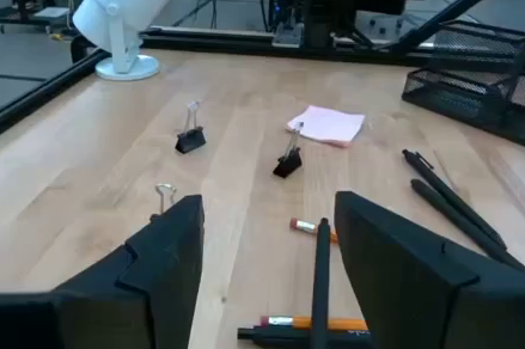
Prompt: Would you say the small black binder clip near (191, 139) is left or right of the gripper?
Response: Left.

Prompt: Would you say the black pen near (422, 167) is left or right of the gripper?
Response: Right.

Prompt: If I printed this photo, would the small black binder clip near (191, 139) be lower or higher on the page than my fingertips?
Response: Higher.

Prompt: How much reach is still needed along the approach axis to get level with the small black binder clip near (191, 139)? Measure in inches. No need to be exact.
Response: 12 in.

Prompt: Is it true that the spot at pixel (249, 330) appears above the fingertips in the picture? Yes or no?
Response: No.

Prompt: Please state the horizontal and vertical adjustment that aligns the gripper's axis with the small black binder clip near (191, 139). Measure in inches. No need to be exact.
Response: 2 in to the left and 4 in down.

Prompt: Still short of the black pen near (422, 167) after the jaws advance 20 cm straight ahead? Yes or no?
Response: Yes.

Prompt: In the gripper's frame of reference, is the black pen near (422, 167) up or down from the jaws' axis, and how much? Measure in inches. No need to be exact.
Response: 4 in down.

